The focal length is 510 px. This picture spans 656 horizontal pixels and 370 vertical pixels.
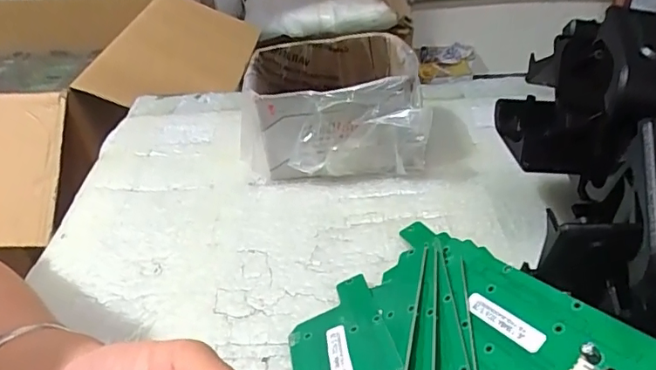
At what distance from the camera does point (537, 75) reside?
39.5 centimetres

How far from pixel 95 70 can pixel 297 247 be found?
100.5 centimetres

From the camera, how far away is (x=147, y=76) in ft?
3.590

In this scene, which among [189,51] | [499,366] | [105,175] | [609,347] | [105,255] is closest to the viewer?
[609,347]

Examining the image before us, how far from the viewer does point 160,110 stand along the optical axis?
509 mm

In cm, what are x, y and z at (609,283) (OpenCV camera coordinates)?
(13.6, 4.7, 24.7)

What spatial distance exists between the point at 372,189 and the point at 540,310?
0.578ft

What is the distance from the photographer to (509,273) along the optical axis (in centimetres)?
27.0

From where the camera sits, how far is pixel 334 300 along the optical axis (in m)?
0.314

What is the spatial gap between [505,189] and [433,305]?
5.85 inches

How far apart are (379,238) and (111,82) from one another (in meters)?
0.967

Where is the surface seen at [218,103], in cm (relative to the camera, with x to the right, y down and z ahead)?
(-10.9, -8.1, 51.3)

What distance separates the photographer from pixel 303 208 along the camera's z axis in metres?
0.385

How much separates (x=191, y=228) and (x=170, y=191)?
5.5 cm

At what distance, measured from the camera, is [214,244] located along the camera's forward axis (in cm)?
36.2

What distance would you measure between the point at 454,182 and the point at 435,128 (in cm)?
8.2

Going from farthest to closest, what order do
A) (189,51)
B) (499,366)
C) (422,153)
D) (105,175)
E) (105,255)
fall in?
(189,51)
(105,175)
(422,153)
(105,255)
(499,366)

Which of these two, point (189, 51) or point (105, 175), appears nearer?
point (105, 175)

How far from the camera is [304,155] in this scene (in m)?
0.395

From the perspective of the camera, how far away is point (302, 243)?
1.172 ft

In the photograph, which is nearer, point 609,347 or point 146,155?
point 609,347

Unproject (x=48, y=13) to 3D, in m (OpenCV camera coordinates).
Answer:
(-0.666, -0.409, 1.223)
